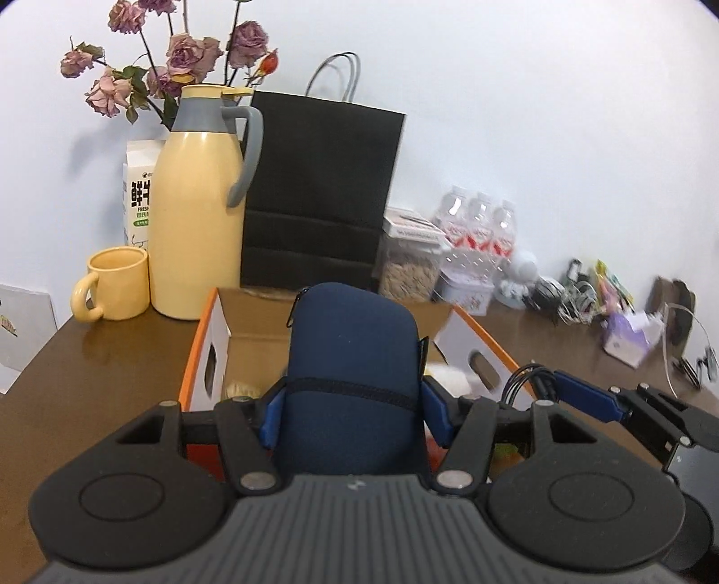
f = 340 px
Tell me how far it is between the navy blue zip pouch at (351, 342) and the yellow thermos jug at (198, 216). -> 32.3 cm.
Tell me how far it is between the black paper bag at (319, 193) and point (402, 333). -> 42.4 cm.
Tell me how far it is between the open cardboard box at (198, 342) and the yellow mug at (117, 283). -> 20.4 cm.
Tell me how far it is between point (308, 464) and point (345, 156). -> 48.6 cm.
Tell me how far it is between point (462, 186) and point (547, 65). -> 38.9 cm.
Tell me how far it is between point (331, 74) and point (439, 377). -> 55.3 cm.
